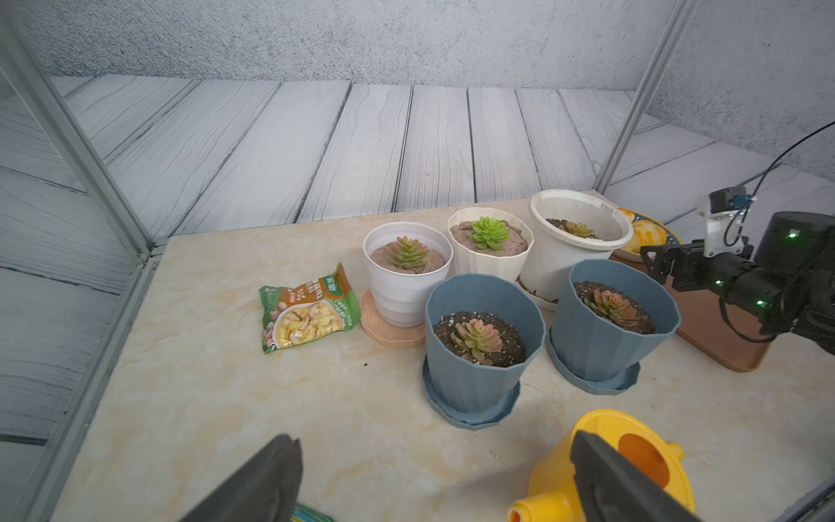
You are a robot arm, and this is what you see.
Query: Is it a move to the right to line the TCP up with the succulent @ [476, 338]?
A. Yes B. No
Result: A. Yes
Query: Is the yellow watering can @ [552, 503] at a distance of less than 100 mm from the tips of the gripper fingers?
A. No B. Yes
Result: A. No
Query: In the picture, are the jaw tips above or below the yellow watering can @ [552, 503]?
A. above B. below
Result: A. above
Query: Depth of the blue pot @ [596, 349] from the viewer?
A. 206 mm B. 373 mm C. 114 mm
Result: B. 373 mm
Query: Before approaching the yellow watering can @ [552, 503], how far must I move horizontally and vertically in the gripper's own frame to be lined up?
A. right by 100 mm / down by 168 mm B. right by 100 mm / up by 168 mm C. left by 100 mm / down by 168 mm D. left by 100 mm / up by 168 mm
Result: A. right by 100 mm / down by 168 mm
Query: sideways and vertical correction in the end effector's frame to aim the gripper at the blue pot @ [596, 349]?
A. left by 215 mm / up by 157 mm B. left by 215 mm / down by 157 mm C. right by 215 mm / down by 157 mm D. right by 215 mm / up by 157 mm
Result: C. right by 215 mm / down by 157 mm
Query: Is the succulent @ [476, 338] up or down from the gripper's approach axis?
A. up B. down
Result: B. down
